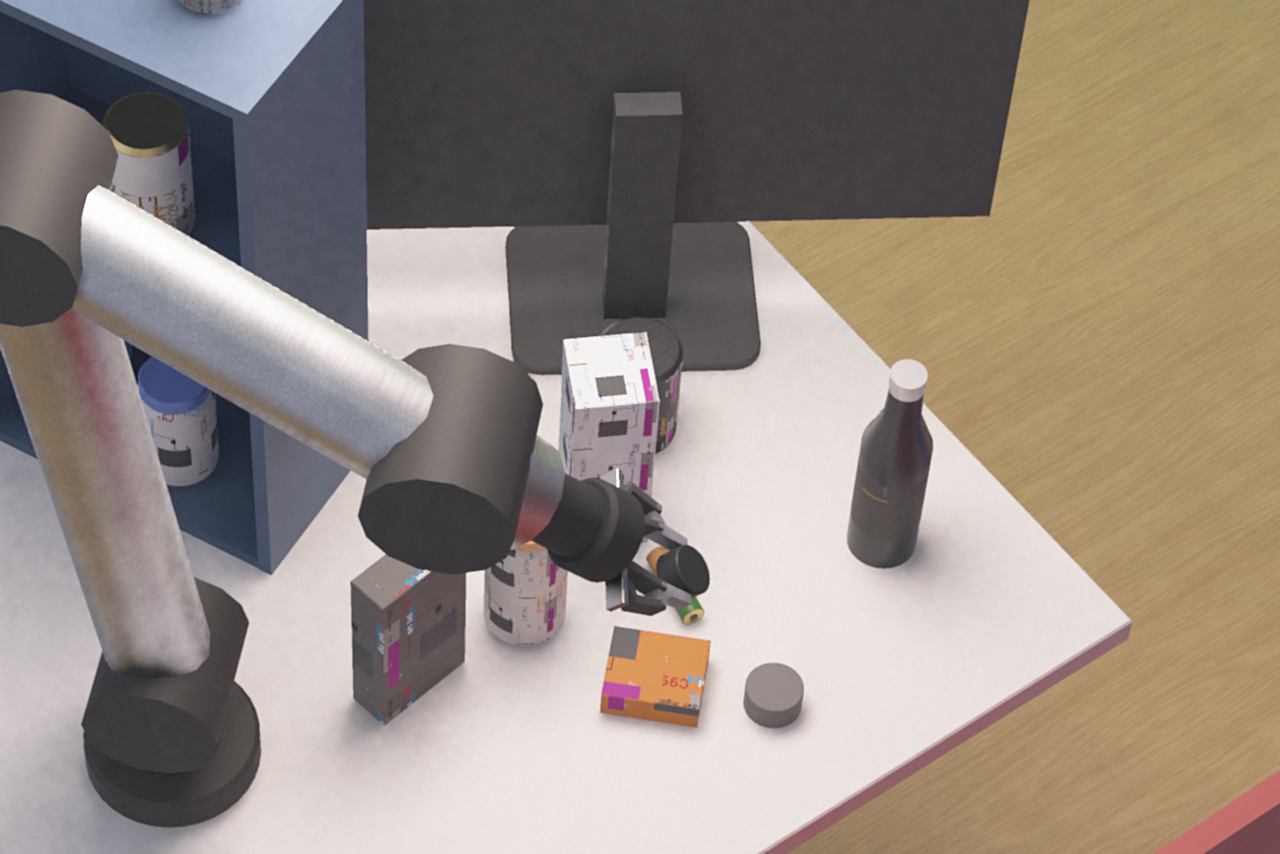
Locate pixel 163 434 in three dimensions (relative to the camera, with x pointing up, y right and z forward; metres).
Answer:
(-0.006, -0.396, 3.203)

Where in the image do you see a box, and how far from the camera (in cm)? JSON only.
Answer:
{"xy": [655, 676], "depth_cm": 315.5}

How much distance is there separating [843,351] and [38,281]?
3.371 feet

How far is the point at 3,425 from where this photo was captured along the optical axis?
3.30 meters

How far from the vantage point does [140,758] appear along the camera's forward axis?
3.02 metres

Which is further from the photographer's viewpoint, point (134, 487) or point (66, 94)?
point (66, 94)

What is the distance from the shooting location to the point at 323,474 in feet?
10.63

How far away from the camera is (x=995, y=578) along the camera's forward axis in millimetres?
3264

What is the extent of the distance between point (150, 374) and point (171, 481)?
0.11 m

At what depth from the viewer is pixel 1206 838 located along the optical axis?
266.5 centimetres

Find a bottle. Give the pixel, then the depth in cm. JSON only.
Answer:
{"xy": [892, 473], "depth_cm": 315.6}

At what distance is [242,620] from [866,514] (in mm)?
538

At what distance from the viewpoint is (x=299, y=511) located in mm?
3226

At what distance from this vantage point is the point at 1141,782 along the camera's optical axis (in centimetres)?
423.1

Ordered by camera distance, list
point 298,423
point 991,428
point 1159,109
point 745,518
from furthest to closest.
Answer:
1. point 1159,109
2. point 991,428
3. point 745,518
4. point 298,423

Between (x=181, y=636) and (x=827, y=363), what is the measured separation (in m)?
0.72

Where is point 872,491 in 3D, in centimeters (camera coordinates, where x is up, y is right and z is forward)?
(-5.3, 19.2, 318.5)

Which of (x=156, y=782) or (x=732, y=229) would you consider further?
(x=732, y=229)

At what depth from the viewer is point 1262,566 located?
4414mm
